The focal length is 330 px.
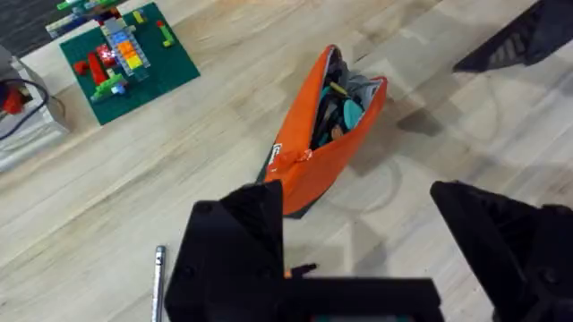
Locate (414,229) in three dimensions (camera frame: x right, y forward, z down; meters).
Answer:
(0.175, 0.439, 0.088)

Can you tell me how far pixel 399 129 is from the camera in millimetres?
483

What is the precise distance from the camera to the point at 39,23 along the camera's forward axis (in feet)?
4.985

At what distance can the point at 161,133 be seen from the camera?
18.46 inches

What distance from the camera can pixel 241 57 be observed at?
20.10 inches

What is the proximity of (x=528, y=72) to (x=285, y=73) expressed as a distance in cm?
38.8

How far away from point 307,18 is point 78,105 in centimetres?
37.8

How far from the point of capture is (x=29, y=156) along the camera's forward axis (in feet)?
1.475

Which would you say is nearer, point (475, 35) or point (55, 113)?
point (55, 113)

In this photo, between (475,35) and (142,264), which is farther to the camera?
(475,35)

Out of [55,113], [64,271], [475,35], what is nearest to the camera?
[64,271]

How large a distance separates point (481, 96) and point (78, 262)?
24.30 inches

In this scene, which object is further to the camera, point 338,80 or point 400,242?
point 338,80

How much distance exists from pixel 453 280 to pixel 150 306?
0.384 metres

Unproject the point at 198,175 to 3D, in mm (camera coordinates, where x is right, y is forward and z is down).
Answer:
(-119, 452, 16)

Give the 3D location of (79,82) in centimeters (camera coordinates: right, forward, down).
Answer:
(-30.4, 48.5, -12.1)

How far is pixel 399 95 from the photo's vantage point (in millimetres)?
499

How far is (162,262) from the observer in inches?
16.32

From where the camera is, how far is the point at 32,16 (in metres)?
1.531

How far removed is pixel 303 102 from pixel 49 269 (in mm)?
381

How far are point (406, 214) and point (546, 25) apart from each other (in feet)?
0.854

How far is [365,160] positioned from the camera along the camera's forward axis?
1.529 ft

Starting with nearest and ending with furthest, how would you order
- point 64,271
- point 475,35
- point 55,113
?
1. point 64,271
2. point 55,113
3. point 475,35
